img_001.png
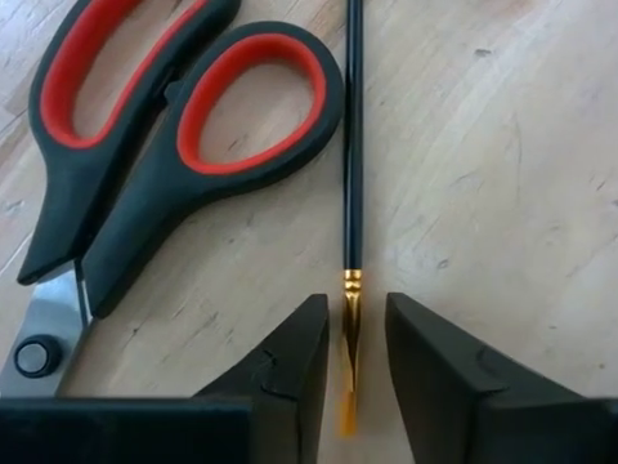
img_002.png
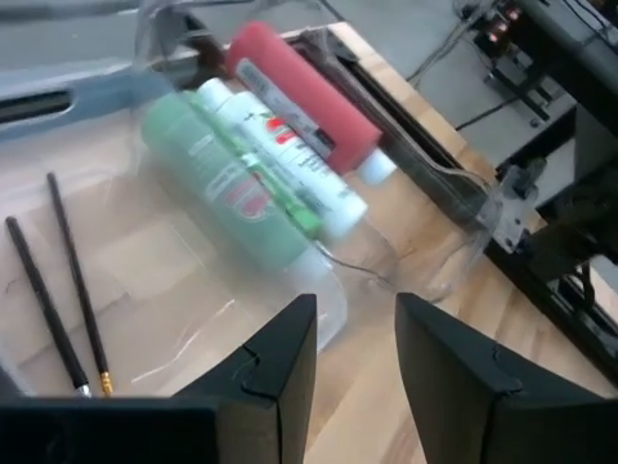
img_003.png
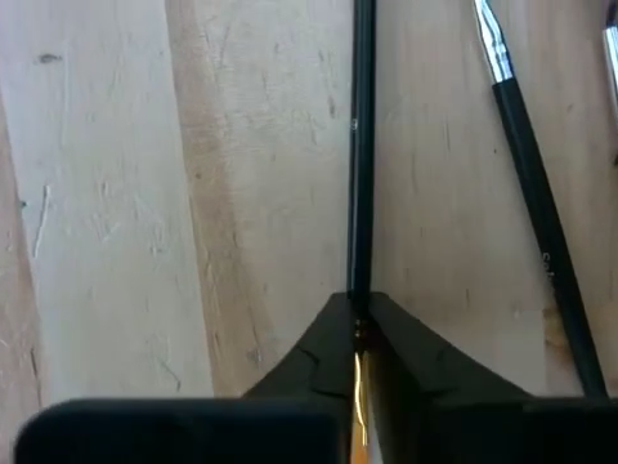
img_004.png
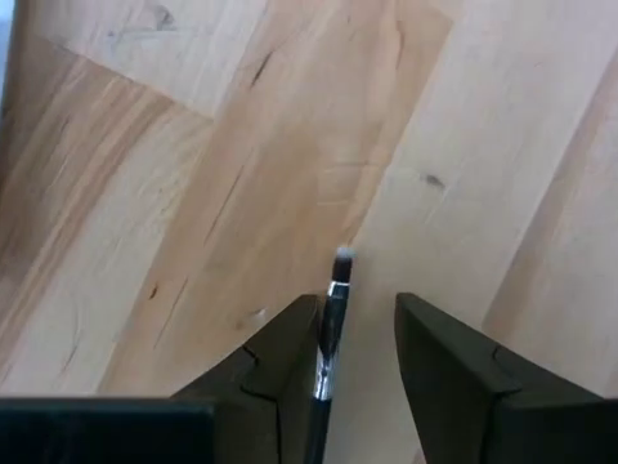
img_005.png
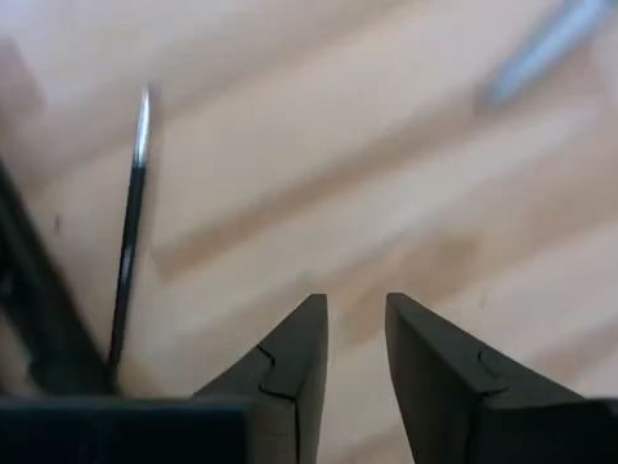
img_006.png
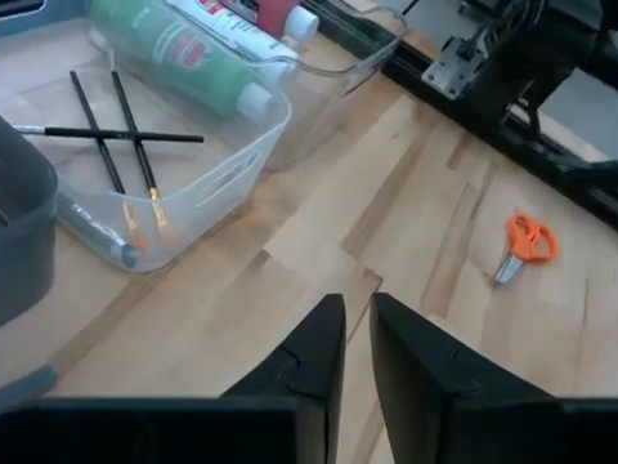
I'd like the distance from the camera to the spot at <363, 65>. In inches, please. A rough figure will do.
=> 12 inches
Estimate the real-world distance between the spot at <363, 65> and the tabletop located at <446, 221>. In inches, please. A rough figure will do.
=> 7 inches
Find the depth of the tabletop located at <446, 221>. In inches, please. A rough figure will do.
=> 16 inches
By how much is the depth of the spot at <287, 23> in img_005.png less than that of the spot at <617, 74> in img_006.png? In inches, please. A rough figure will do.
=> 23 inches
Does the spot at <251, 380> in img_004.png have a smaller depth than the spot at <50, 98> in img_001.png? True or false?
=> true
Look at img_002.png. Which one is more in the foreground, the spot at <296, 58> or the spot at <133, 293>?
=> the spot at <133, 293>
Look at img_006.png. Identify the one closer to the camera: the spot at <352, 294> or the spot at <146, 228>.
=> the spot at <146, 228>
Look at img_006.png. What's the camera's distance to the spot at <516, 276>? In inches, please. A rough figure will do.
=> 15 inches
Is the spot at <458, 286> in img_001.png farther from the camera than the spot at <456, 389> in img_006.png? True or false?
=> true
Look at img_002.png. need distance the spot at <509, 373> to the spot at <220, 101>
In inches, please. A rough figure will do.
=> 12 inches
